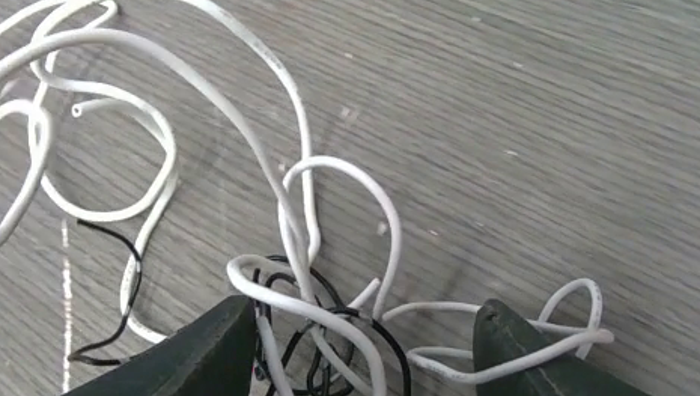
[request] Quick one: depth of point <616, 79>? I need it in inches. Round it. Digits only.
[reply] 6
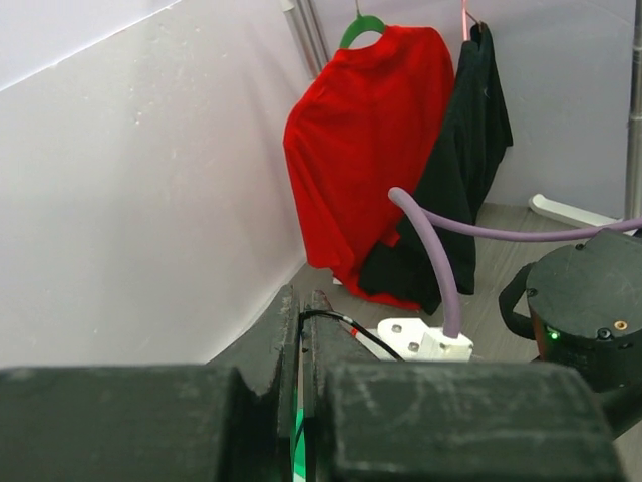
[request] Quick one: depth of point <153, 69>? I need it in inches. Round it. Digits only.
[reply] 27
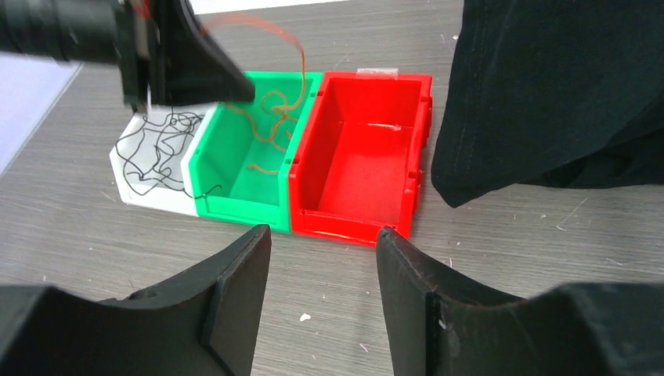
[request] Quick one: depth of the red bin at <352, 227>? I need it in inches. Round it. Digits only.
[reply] 13
